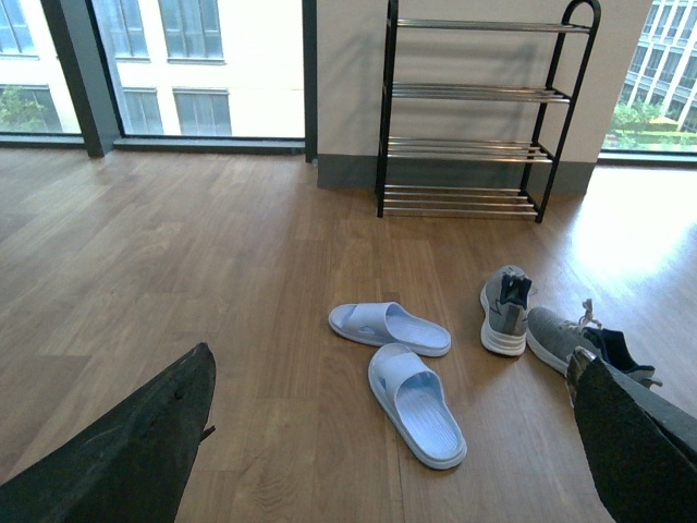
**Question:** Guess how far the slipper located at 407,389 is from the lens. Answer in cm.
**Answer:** 72.7 cm

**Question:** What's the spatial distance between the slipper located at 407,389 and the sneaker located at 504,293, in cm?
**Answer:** 27.3 cm

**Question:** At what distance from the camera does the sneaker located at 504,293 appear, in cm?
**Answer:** 83.1 cm

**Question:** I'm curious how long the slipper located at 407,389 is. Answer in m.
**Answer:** 0.230 m

